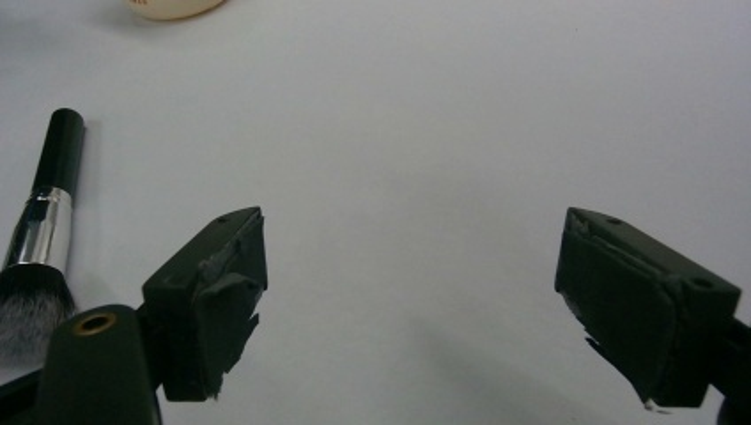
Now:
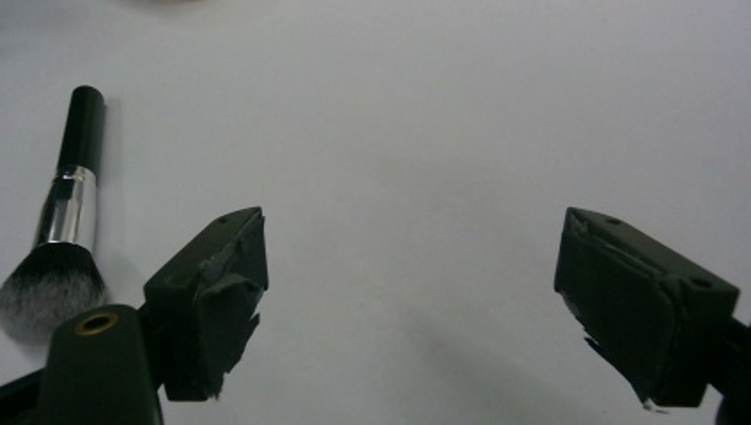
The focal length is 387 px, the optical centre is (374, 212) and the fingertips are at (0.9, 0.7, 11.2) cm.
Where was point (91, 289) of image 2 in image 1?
[59, 309]
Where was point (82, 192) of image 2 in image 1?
[56, 213]
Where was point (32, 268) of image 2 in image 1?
out of view
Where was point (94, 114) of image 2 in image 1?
[73, 136]
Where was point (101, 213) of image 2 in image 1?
[75, 233]
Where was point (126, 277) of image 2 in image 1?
[98, 296]
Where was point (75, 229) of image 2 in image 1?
[47, 250]
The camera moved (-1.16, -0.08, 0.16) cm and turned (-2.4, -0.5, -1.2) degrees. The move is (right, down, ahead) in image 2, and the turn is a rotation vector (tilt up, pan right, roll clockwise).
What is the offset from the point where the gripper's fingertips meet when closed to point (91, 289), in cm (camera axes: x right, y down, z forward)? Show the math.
Match in image 1: (59, 309)
Lens distortion: small
Corrected for the turn = (59, 309) rotated by (2.4, 0.5, 1.2) degrees = (66, 285)
Shift in x = 66 - 91 = -25 px
Pixels from centre = 66 - 374 = -308 px
Depth = (focal length * move right - pixels from centre * move ahead) / shift = (387 * (-1.16) - (-308) * 0.16) / (-25) = (-448.92 - (-49.28)) / (-25) = -399.64 / (-25) = 16.0 cm
Right of the camera ~ -11.9 cm
Down from the camera ~ 3.2 cm
Offset = (right, down, depth) - fingertips = (-11.9, 3.2, 16.0) - (0.9, 0.7, 11.2) = (-12.8, 2.5, 4.8) cm
If I closed now, would that point be between the fingertips? no
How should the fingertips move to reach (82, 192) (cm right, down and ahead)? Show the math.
Match in image 1: (56, 213)
Lens distortion: small
Corrected for the turn = (56, 213) rotated by (2.4, 0.5, 1.2) degrees = (61, 190)
Shift in x = 61 - 82 = -21 px
Pixels from centre = 61 - 374 = -313 px
Depth = (focal length * move right - pixels from centre * move ahead) / shift = (387 * (-1.16) - (-313) * 0.16) / (-21) = (-448.92 - (-50.08)) / (-21) = -398.84 / (-21) = 19.0 cm
Right of the camera ~ -14.5 cm
Down from the camera ~ -1.0 cm
Offset = (right, down, depth) - fingertips = (-14.5, -1.0, 19.0) - (0.9, 0.7, 11.2) = (-15.4, -1.7, 7.8) cm
If I closed now, would that point be between the fingertips? no
